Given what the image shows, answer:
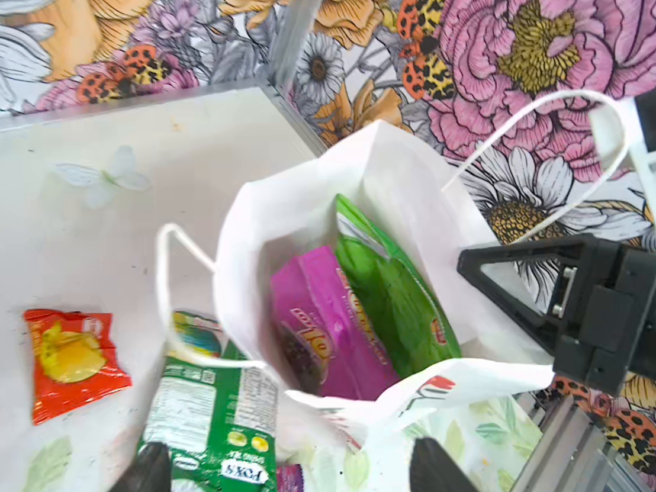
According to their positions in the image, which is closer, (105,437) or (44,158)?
(105,437)

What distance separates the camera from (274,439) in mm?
399

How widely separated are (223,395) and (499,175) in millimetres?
471

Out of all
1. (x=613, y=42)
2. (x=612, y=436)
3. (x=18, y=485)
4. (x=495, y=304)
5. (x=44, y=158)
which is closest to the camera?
(x=495, y=304)

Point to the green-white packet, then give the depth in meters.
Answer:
(214,406), 0.386 meters

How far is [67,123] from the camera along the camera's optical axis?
54.4 cm

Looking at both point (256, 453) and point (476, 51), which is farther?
point (476, 51)

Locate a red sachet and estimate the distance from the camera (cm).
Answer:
(75, 365), 36.3 cm

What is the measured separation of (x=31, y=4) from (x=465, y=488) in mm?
612

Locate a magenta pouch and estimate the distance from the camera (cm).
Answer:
(318, 320), 33.0 cm

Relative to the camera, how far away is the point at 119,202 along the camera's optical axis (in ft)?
1.658

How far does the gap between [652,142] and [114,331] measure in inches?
18.39

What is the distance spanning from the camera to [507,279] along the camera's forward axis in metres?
0.275

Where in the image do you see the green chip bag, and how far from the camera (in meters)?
(392, 296), 0.362 meters

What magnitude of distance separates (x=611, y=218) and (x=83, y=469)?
63.7 centimetres

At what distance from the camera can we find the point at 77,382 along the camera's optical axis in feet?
1.184

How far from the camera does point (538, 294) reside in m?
0.275

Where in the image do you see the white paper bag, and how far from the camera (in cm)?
(386,184), 33.9 cm

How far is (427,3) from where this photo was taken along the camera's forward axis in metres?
0.582

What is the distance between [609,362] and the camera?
0.667 feet

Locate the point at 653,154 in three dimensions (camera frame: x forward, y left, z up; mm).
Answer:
(219, -166, 44)

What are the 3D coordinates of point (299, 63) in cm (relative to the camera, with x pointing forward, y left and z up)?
(79.2, 6.1, 34.4)
